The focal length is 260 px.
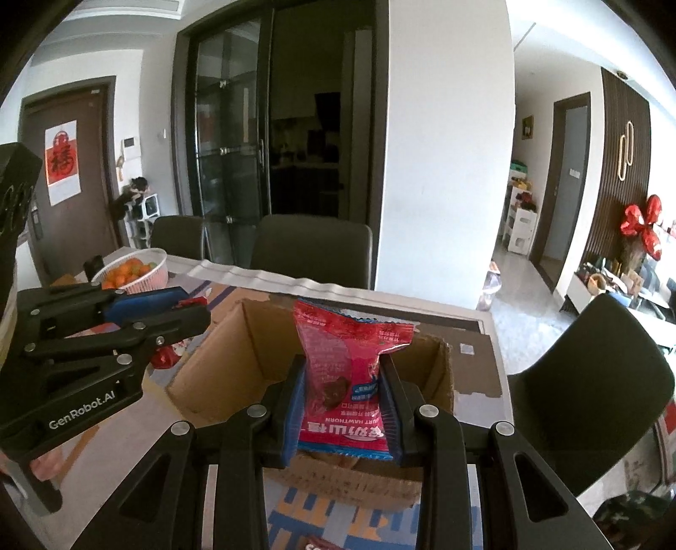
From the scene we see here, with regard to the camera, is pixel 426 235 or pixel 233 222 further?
pixel 233 222

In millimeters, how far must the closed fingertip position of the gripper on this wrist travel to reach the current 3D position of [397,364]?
152

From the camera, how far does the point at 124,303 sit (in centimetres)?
11.4

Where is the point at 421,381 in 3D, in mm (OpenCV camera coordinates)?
(88, 99, 267)

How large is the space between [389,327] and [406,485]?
0.11 metres

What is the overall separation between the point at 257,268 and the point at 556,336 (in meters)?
2.07

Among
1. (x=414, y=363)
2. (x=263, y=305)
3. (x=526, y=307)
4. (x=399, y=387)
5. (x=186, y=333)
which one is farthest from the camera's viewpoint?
(x=526, y=307)

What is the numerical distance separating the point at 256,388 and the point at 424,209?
1.10m

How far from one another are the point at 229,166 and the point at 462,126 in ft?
4.67

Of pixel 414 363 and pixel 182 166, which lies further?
pixel 182 166

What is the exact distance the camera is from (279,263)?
751mm

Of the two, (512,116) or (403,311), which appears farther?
(512,116)

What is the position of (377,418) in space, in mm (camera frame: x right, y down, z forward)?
(15, 55, 103)

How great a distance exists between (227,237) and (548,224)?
136.46 inches

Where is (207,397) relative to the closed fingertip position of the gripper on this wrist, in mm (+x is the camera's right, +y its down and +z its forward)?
(-140, 73, 98)

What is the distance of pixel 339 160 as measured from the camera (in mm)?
1393

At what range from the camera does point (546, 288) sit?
2.10 metres

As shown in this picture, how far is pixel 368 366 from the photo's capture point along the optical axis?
104 mm

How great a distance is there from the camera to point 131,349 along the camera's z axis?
0.286 ft

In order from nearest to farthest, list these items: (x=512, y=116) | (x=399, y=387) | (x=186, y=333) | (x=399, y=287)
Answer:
1. (x=399, y=387)
2. (x=186, y=333)
3. (x=512, y=116)
4. (x=399, y=287)

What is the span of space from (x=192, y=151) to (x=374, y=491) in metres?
2.09

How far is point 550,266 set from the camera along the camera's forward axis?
239.2 centimetres

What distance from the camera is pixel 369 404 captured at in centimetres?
10.2

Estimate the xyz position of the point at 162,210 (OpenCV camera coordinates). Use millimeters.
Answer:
(-1478, -668, 1705)

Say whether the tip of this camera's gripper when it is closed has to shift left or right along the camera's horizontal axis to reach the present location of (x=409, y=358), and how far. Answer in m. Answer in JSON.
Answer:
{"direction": "right", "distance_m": 0.068}

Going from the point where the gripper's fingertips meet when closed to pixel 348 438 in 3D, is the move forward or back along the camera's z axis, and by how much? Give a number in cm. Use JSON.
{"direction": "back", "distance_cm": 2.7}

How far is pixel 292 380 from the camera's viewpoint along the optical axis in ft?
0.30
